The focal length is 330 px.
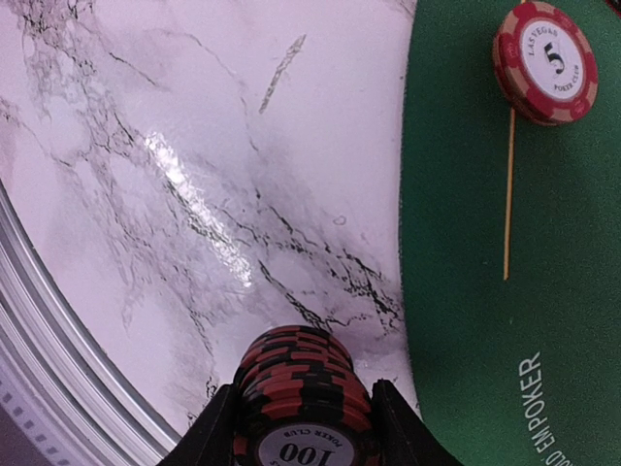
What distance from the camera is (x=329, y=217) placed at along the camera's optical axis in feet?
0.332

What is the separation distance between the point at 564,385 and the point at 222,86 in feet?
0.596

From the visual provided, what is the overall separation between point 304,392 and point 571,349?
116 mm

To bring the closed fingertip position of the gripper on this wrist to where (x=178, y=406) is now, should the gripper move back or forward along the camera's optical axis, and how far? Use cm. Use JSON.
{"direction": "forward", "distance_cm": 2.5}

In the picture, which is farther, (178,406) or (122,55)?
(178,406)

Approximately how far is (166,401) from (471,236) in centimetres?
13.2

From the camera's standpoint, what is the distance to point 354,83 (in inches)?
3.67

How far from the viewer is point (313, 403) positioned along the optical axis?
71 millimetres

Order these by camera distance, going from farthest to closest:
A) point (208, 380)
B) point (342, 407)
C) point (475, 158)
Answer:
point (208, 380), point (475, 158), point (342, 407)

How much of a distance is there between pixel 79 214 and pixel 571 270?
186 mm

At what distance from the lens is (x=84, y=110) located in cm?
9.9

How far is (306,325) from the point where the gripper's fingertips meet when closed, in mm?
25

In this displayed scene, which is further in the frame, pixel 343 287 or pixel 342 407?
pixel 343 287

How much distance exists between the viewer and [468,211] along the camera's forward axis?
0.096 m

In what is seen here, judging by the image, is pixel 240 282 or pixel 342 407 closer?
pixel 342 407

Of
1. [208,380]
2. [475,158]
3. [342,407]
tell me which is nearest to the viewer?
[342,407]

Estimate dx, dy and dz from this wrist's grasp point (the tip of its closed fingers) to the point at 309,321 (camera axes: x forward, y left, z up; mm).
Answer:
(14, -1, 22)

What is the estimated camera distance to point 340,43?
0.091 m

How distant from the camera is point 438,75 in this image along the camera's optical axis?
0.089 metres

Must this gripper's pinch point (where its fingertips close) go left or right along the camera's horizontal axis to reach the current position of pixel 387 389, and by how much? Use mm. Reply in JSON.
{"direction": "right", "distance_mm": 23}

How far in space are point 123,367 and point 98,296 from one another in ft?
0.105

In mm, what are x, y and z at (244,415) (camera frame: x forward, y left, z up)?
(75, 15, -46)

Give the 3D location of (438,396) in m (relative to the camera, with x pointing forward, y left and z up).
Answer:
(0.109, -0.051, -0.062)

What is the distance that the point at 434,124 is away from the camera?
92 mm

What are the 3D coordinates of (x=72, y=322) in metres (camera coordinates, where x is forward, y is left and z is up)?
(0.116, 0.099, -0.039)

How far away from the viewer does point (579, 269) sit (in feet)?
0.317

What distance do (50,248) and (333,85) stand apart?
124mm
